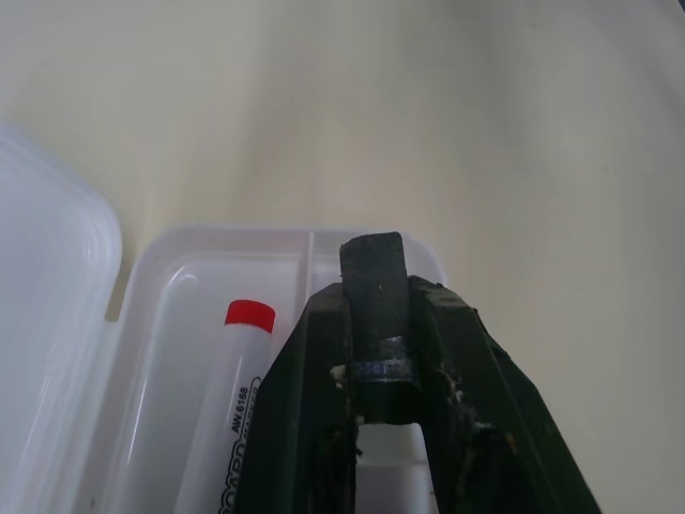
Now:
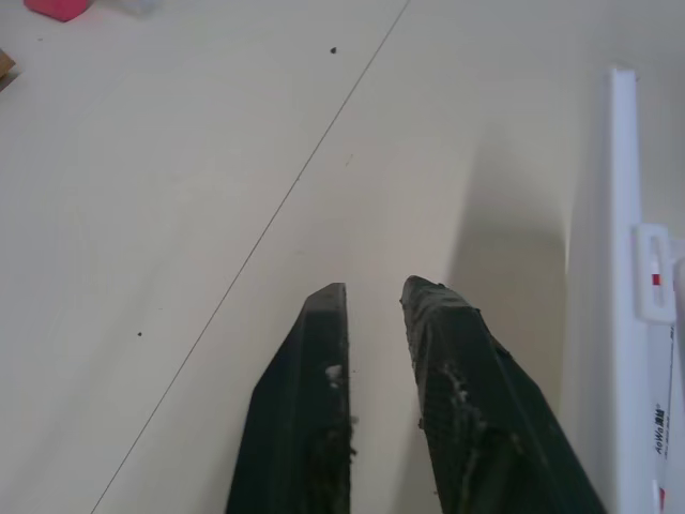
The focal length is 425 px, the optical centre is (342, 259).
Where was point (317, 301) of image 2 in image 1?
on the gripper
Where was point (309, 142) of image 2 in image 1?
out of view
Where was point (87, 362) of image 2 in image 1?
out of view
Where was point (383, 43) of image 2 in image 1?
out of view
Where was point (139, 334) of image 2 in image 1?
out of view
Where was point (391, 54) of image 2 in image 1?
out of view
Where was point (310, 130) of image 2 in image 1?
out of view
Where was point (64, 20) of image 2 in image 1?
out of view
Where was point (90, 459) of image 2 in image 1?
out of view
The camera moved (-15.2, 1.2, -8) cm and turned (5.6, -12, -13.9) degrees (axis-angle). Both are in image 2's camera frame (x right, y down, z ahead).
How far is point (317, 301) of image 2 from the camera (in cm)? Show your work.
Match in image 1: it moves with the camera, so can't triangulate
Depth by eye ≈ 8.6 cm
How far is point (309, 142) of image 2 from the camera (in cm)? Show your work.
Match in image 1: out of view, so can't triangulate
Depth by eye ≈ 27.9 cm
